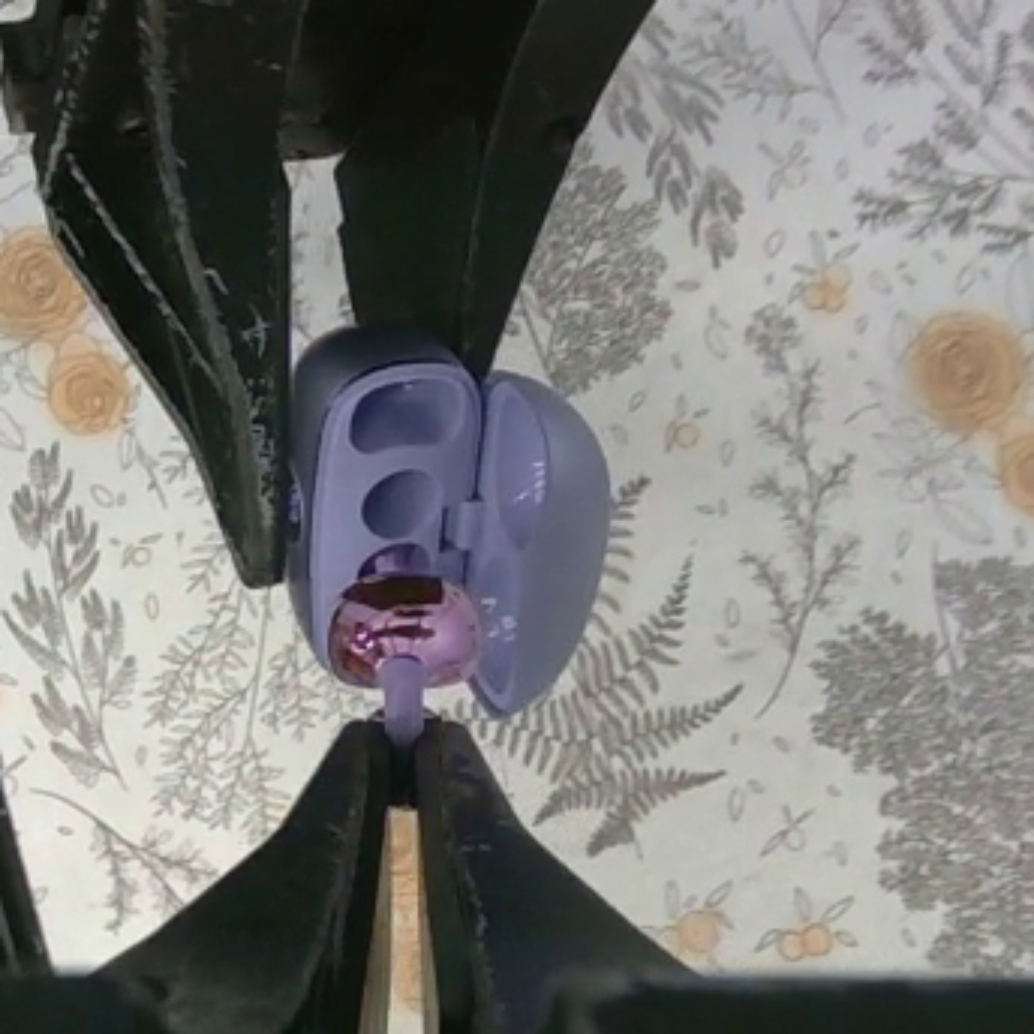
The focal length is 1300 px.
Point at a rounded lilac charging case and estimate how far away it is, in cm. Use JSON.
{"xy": [449, 464], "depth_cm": 20.5}
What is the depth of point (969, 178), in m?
0.423
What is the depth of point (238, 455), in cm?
21.5
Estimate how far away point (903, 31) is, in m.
0.428
